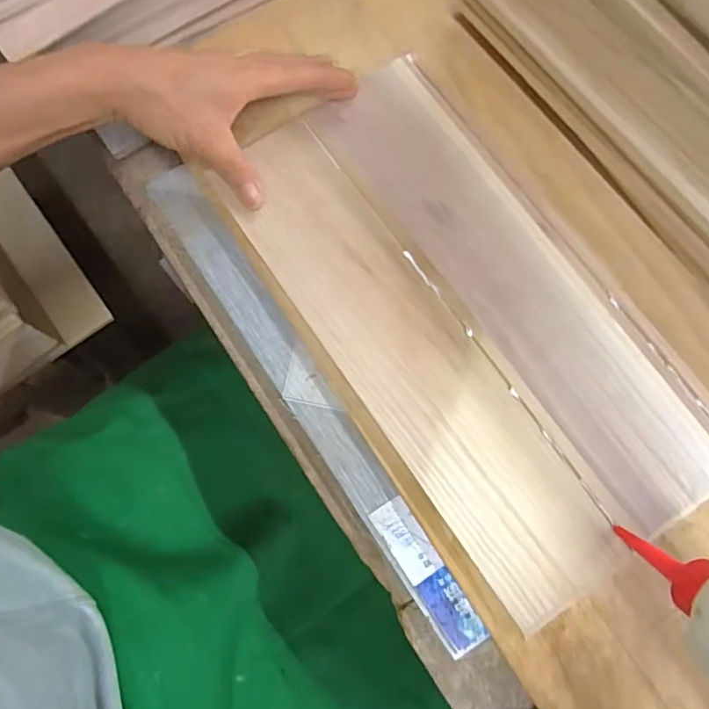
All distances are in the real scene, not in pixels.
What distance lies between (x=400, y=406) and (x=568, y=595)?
154mm

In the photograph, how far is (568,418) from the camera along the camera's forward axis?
34.8 centimetres

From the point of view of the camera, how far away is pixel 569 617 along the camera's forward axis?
1.029ft

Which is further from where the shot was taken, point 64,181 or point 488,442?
point 64,181

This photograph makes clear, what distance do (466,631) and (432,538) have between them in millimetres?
59

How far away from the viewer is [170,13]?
446mm

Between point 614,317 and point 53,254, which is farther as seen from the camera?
point 53,254

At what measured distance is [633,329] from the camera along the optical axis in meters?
0.36

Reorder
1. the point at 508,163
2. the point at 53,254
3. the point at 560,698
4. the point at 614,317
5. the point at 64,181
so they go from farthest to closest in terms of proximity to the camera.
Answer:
1. the point at 64,181
2. the point at 53,254
3. the point at 508,163
4. the point at 614,317
5. the point at 560,698

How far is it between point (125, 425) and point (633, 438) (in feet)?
1.23

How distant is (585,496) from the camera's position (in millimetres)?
329

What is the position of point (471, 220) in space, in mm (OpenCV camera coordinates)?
(83, -93, 385)

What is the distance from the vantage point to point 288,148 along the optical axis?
409 mm

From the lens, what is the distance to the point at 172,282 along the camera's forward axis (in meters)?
1.14

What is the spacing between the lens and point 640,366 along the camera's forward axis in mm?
353

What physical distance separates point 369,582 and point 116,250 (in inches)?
38.96

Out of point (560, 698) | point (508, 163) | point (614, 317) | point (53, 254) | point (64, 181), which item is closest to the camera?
point (560, 698)

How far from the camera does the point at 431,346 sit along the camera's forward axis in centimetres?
35.9

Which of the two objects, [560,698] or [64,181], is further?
[64,181]

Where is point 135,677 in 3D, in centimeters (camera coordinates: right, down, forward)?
(-13.5, 20.1, 32.0)

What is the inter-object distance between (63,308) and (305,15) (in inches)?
16.70

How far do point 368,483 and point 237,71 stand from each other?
282mm

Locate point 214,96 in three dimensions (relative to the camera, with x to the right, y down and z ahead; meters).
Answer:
(-0.090, -0.166, 0.365)
